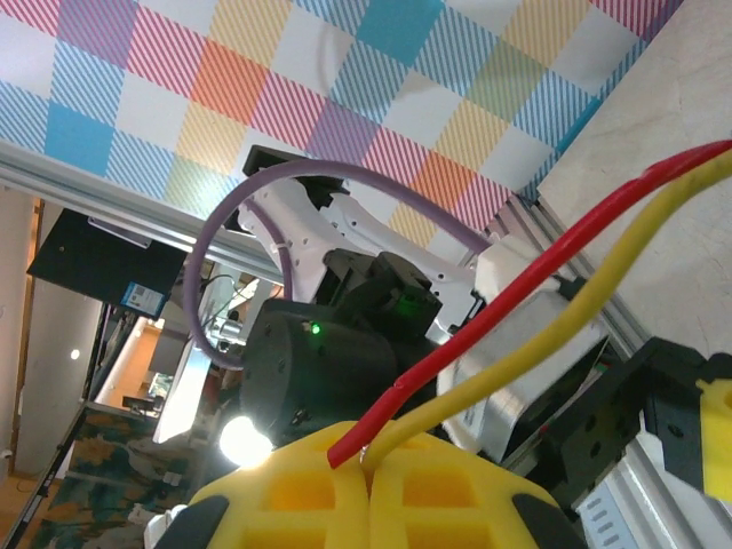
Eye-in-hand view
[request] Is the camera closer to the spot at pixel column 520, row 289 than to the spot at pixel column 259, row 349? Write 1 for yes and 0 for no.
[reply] 1
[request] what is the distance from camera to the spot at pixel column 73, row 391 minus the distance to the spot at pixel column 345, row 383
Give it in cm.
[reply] 521
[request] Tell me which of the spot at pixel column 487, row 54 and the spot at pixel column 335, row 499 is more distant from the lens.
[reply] spot at pixel column 487, row 54
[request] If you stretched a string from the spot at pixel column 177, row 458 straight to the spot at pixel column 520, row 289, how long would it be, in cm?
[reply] 382
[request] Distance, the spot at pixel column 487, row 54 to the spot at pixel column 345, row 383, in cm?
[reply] 57
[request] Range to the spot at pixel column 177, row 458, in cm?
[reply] 335
